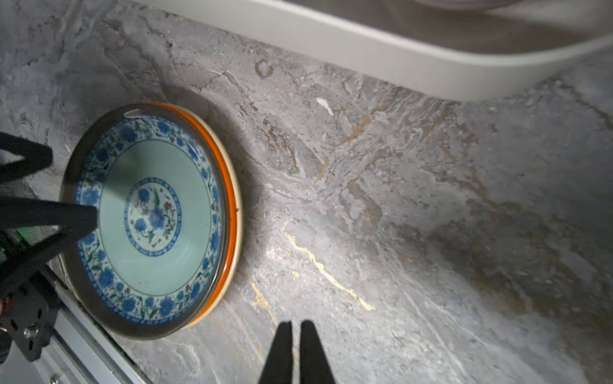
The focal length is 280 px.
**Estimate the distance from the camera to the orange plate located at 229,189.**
17.4 cm.

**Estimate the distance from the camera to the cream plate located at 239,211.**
17.7 cm.

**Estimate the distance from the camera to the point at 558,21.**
12.8 cm.

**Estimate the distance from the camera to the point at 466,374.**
14.8 cm.

